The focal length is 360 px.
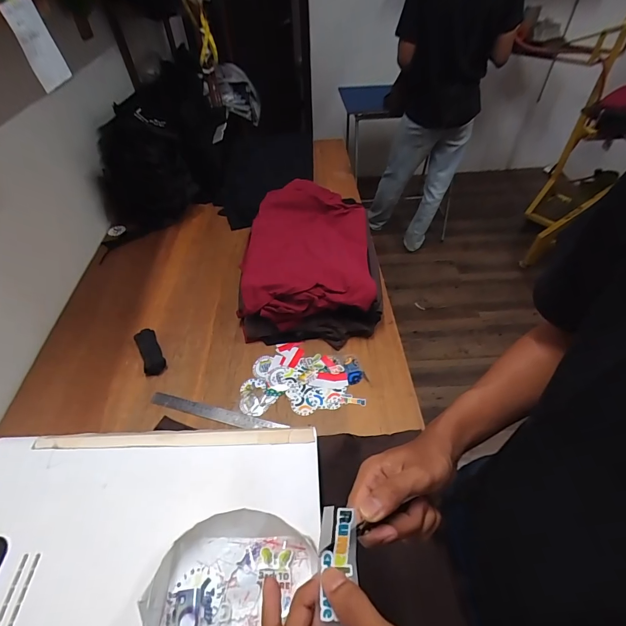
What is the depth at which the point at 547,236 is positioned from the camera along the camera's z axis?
2096 mm

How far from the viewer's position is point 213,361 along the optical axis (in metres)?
0.848

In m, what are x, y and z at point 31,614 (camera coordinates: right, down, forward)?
(-0.326, 0.349, 0.413)

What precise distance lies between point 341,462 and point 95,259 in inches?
37.00

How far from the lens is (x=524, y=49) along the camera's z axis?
216.8cm

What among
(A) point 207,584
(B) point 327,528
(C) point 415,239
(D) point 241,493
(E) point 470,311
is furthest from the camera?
(C) point 415,239

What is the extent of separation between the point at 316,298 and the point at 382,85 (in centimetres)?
226.6

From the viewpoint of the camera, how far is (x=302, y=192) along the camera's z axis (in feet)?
3.665

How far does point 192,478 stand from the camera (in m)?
0.510

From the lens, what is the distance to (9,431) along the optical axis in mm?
725

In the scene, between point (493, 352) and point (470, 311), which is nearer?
point (493, 352)

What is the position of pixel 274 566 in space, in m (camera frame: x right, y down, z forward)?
(-0.048, 0.311, 0.437)

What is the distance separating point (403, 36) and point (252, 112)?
2.799 ft

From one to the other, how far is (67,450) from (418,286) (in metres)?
1.917

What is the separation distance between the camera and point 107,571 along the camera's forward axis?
1.440 ft

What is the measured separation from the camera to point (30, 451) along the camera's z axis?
1.766 ft

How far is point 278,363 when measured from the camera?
2.765 ft

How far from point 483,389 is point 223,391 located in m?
0.567

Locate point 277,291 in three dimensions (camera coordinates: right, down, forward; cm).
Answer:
(-8.3, -5.0, 82.4)

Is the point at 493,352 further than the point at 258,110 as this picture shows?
No

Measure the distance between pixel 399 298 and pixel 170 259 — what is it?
4.426 feet

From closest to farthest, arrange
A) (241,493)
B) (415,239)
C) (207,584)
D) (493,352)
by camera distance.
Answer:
(207,584)
(241,493)
(493,352)
(415,239)
